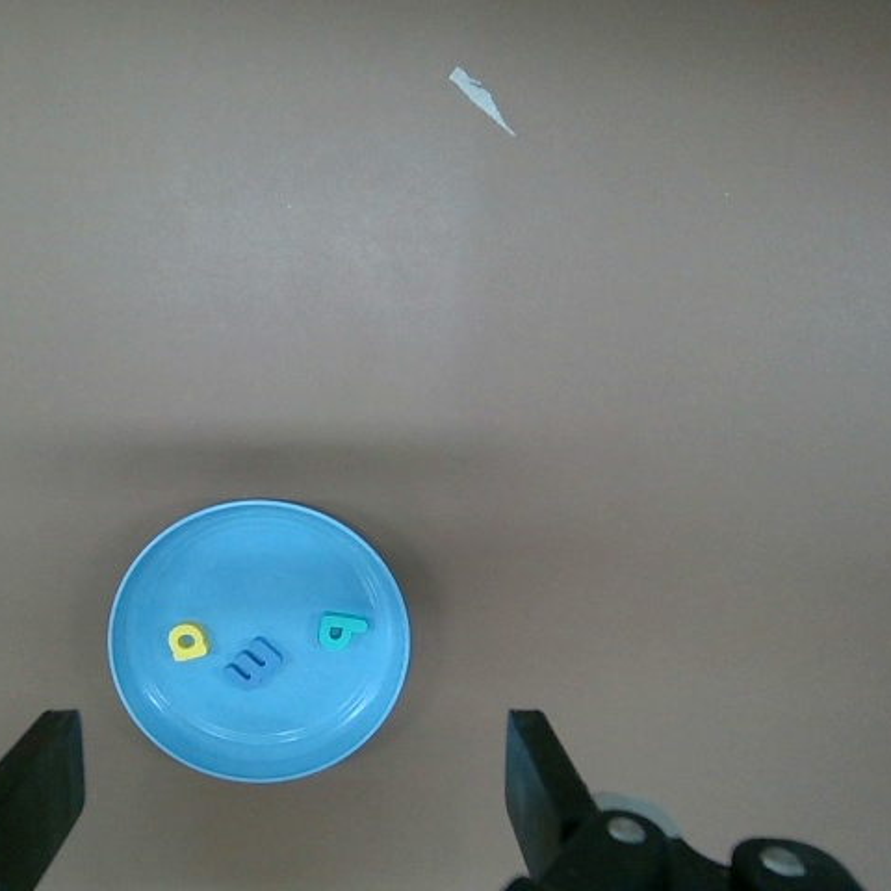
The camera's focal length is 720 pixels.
Input: What about the blue plate located at (271, 734), within 0.16 metres of the jaw tips? Format: JSON
Output: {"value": false}
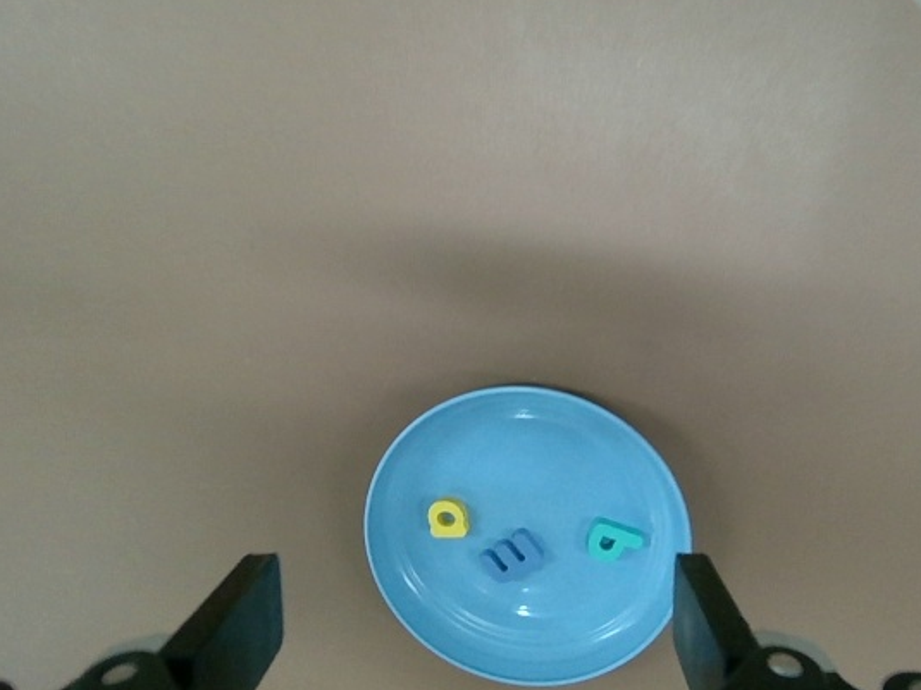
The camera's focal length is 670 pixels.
Input: What about the plate located at (534, 627), within 0.16 metres of the jaw tips? Format: JSON
Output: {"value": false}
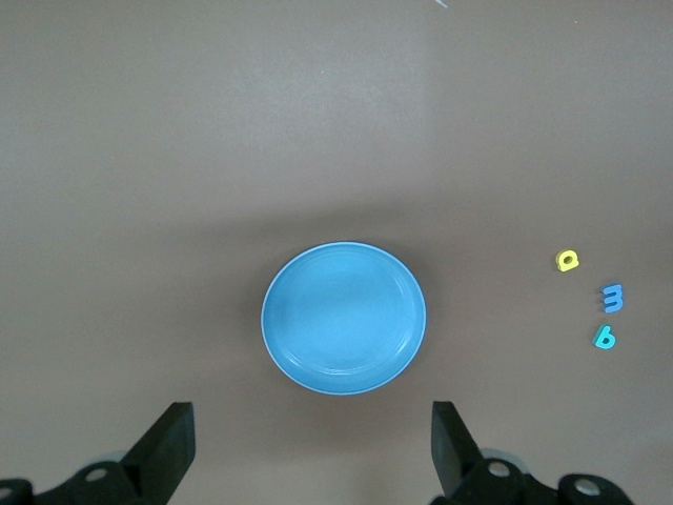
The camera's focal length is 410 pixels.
Input: What about the blue plate located at (345, 318), within 0.5 metres of the jaw tips? Format: JSON
Output: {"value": true}
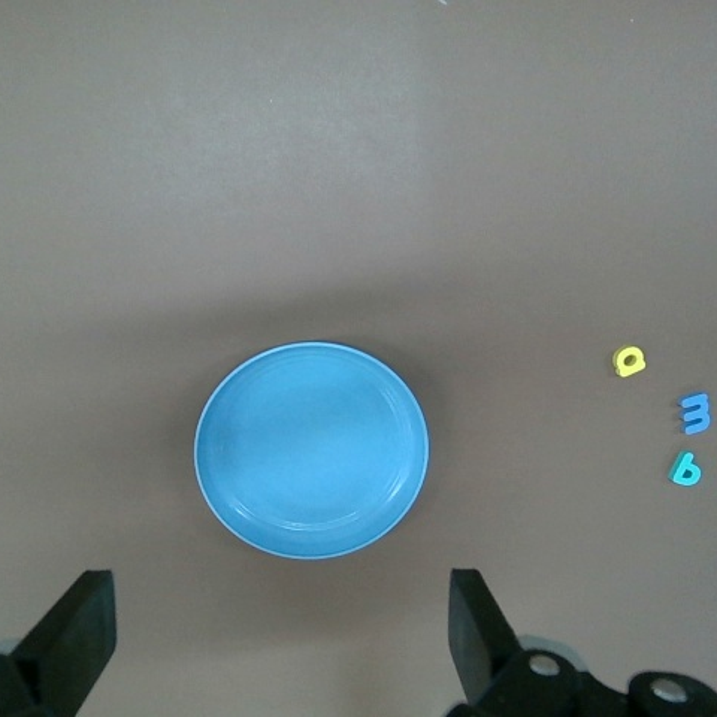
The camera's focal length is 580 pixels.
Input: What about the blue plate located at (229, 493), within 0.6 metres of the jaw tips? Format: JSON
Output: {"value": true}
